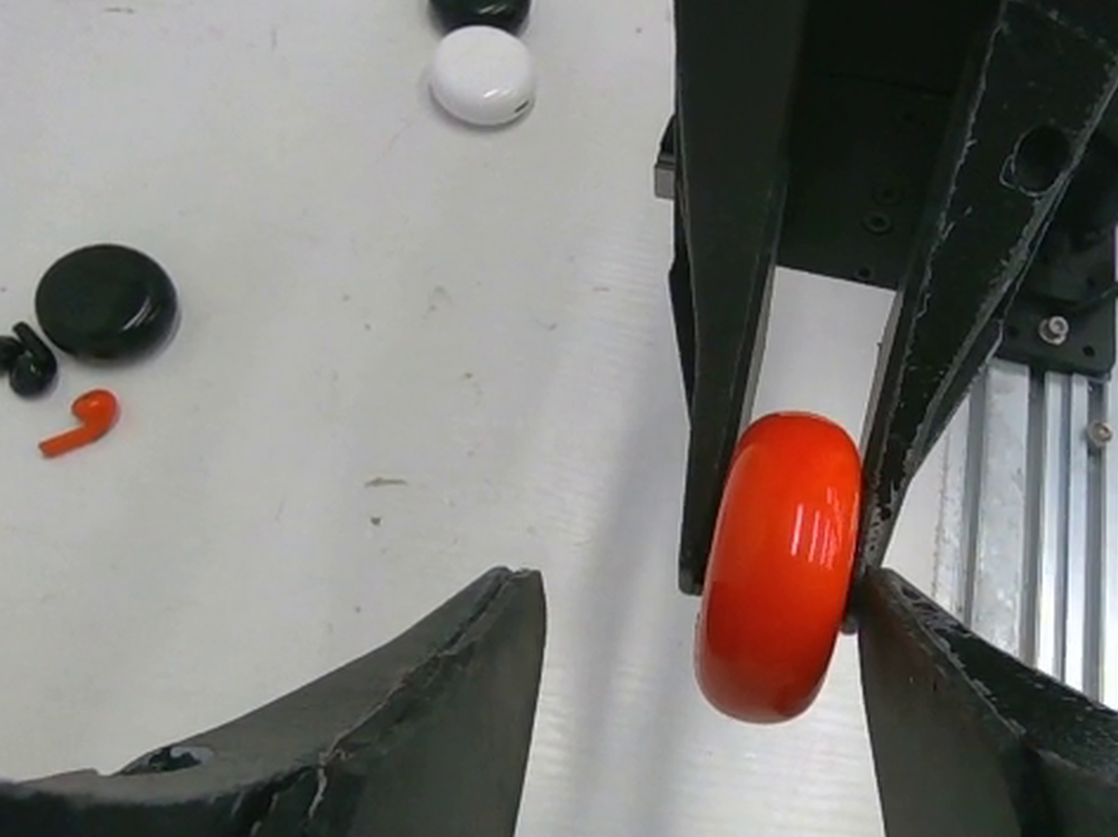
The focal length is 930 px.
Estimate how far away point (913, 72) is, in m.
0.153
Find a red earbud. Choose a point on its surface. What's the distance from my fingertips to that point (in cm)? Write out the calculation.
Where the fingertips would meet: at (696, 590), depth ≈ 14.9 cm
Red earbud: at (93, 407), depth ≈ 35.1 cm
Forward = object depth - fingertip depth = 35.1 - 14.9 = 20.2 cm
Right of the fingertips ≈ -23.1 cm
Down from the fingertips ≈ -4.5 cm
Distance = √(forward² + right² + down²) = √(20.2² + (-23.1)² + (-4.5)²) = 31.0 cm
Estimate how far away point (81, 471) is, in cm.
35.1
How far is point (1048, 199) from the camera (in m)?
0.136
